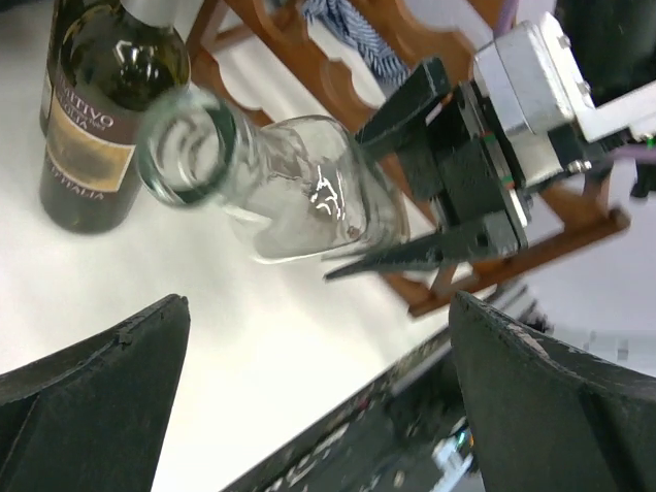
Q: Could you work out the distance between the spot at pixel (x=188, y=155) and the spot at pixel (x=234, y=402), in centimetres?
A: About 34.1 centimeters.
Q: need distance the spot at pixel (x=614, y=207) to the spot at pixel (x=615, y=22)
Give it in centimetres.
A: Somewhere around 22.8 centimeters.
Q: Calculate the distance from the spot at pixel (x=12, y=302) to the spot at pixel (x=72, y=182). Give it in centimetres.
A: It's about 11.0 centimeters.
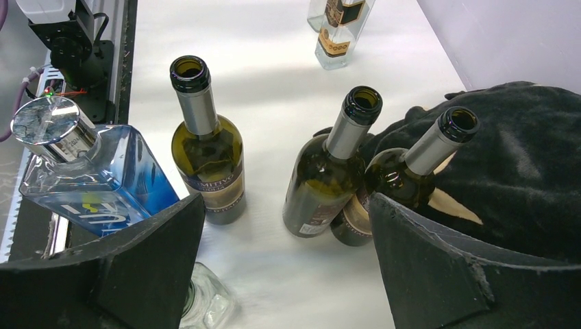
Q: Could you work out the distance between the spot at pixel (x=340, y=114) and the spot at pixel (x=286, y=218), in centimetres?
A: About 24.0 centimeters.
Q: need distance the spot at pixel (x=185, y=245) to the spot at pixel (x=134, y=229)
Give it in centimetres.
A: Somewhere around 2.8 centimeters.
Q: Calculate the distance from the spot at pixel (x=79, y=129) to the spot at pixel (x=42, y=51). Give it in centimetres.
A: It's about 57.1 centimeters.
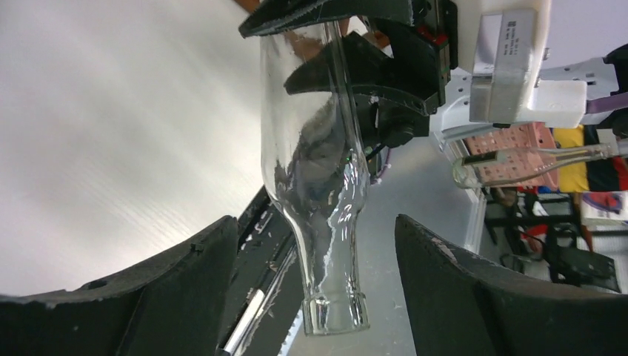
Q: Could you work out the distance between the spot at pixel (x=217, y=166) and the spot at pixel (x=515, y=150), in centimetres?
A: About 71.4 centimeters.
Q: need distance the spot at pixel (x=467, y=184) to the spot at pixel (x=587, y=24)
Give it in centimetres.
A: Somewhere around 39.8 centimeters.
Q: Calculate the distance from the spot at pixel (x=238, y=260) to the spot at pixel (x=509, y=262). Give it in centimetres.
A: It's about 413.7 centimeters.
